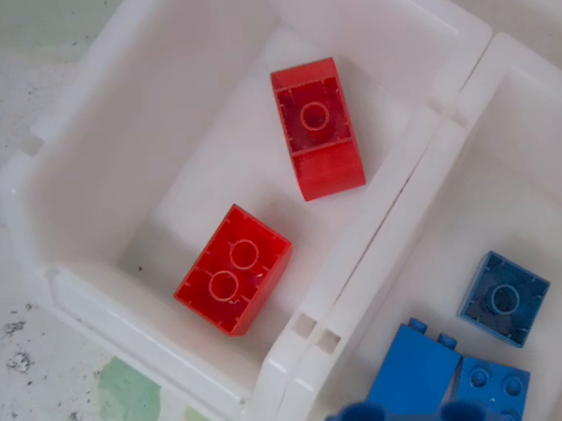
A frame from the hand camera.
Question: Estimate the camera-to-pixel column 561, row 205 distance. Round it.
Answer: Approx. 0.23 m

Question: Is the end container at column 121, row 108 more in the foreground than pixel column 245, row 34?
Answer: Yes

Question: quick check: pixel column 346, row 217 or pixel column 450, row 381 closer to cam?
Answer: Pixel column 450, row 381

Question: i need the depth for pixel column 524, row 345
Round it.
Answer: Approx. 0.22 m

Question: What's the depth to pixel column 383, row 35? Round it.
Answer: Approx. 0.21 m

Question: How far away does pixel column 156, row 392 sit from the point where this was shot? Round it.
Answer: Approx. 0.26 m

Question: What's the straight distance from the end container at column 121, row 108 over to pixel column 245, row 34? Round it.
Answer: Approx. 0.08 m

